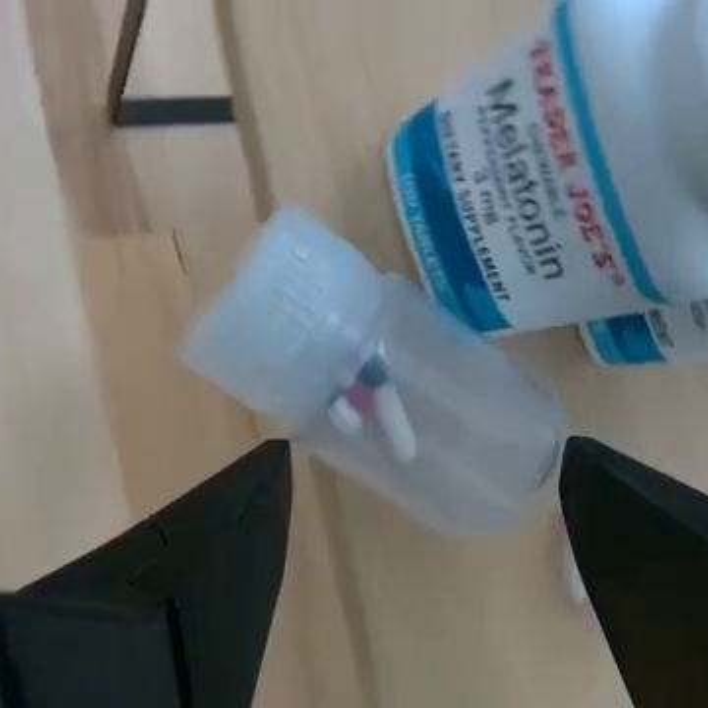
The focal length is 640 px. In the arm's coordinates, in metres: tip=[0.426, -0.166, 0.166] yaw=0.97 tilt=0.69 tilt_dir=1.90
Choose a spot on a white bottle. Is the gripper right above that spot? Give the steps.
White bottle: at (687, 134)
Going straight down, the gripper lands at: (404, 467)
Offset right in the image ≈ 0.008 m
Offset up in the image ≈ 0.039 m
Image right, in the arm's axes = (cos(yaw), sin(yaw)) = (cos(0.97), sin(0.97)) = (0.565, 0.825)
Image up, in the arm's axes = (-sin(yaw), cos(yaw)) = (-0.825, 0.565)
Move = offset right × image right + offset up × image up = 0.008 × (0.565, 0.825) + 0.039 × (-0.825, 0.565) = (-0.028, 0.029) m
New position = tip + move = (0.426, -0.166) + (-0.028, 0.029) = (0.398, -0.137) m
Distance to move = √((-0.028)² + 0.029²) = 0.040 m
Lined up (within 0.02 m)? 0.040 ≥ 0.02, so no
